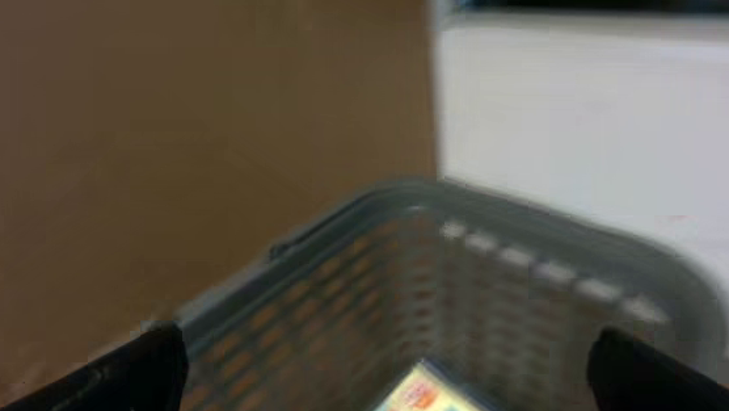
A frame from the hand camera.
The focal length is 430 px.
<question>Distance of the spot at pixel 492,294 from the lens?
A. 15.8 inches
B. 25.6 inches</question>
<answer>A</answer>
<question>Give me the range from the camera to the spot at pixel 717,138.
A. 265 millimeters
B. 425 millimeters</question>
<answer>B</answer>
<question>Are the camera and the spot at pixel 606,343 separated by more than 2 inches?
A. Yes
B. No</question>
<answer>A</answer>
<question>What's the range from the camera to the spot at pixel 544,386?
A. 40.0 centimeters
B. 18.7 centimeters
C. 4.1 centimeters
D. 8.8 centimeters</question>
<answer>A</answer>
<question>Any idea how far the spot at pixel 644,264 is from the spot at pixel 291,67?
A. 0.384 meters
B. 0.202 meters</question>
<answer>A</answer>
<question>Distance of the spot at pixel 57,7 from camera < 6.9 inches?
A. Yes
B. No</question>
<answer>B</answer>
